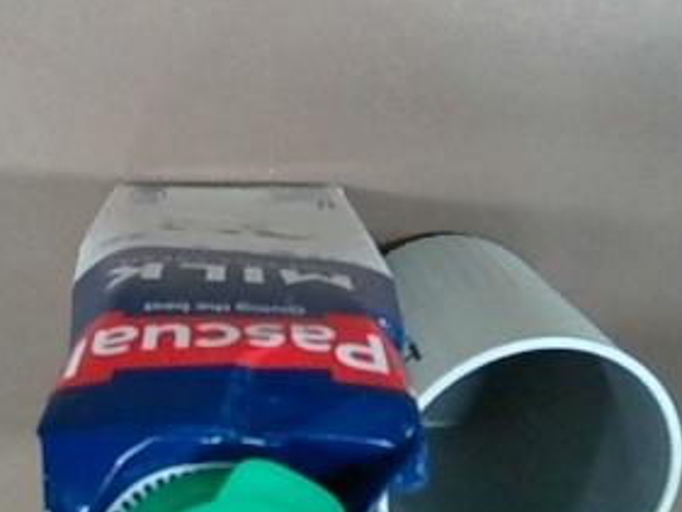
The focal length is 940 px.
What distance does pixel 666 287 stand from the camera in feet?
1.095

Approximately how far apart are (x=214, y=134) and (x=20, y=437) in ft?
0.404

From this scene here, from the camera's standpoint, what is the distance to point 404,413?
5.04 inches

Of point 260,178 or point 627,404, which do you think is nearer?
point 627,404

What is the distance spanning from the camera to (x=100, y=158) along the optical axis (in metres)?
0.289

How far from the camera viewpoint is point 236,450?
0.120m

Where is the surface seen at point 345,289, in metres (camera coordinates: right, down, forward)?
(0.001, 0.006, 0.167)

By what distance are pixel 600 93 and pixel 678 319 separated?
0.290 ft

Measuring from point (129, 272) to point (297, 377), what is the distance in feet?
0.165

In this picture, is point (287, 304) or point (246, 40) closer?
point (287, 304)

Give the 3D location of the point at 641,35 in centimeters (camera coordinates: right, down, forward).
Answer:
(9.6, -7.1, 30.4)

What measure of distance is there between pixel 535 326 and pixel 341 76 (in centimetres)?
10.5

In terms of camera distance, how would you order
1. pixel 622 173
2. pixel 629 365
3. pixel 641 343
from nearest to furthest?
pixel 629 365
pixel 622 173
pixel 641 343

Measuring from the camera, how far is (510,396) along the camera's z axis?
31.7 cm

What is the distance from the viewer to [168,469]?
11.8 centimetres

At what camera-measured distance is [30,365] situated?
0.307 meters

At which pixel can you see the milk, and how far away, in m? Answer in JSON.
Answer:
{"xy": [229, 377], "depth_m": 0.129}

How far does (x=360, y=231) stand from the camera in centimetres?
25.0
